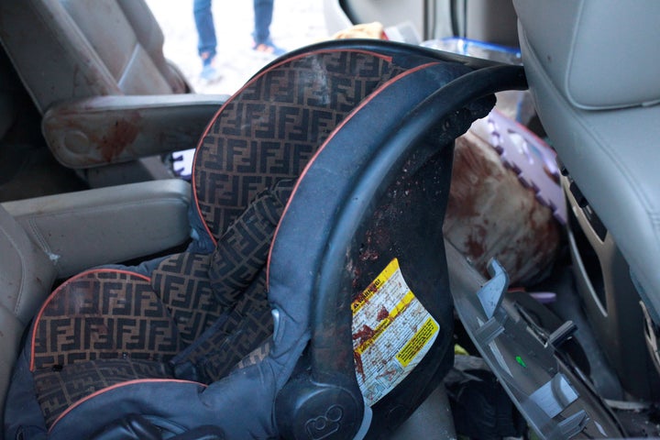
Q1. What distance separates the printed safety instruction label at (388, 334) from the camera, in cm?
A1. Approximately 122.3 cm.

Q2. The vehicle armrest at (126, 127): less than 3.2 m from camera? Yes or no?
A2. Yes.

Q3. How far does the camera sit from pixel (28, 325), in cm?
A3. Approximately 139.6 cm.

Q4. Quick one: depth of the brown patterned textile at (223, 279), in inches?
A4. Approximately 56.0 in.

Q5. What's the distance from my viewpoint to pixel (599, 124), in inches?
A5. Approximately 45.3 in.

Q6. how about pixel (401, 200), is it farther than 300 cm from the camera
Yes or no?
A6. No.

